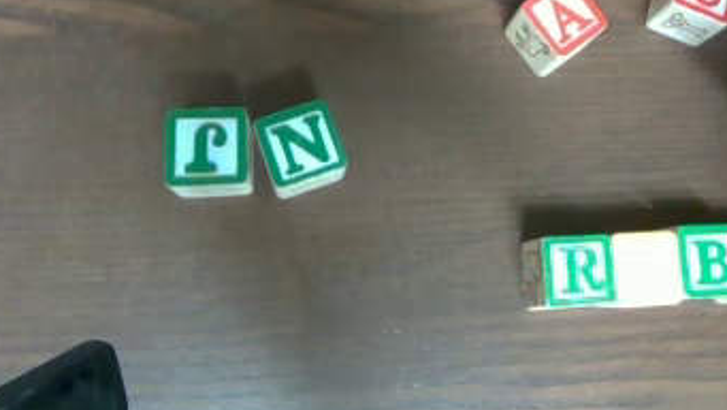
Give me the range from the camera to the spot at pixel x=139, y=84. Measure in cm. 30.3 cm
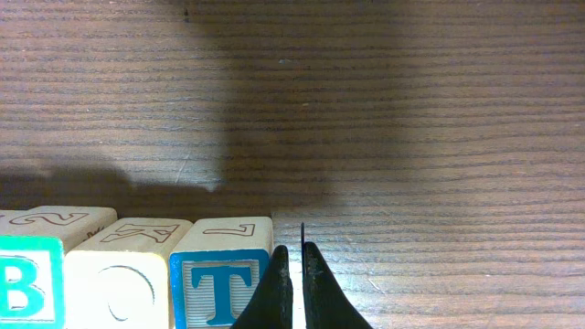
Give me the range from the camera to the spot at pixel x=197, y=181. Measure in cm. 11.2 cm
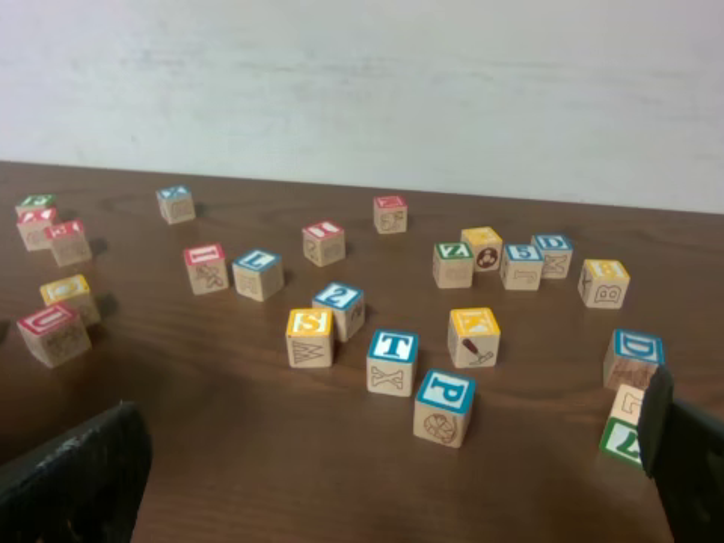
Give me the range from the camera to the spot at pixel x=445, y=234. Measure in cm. 51.9 cm
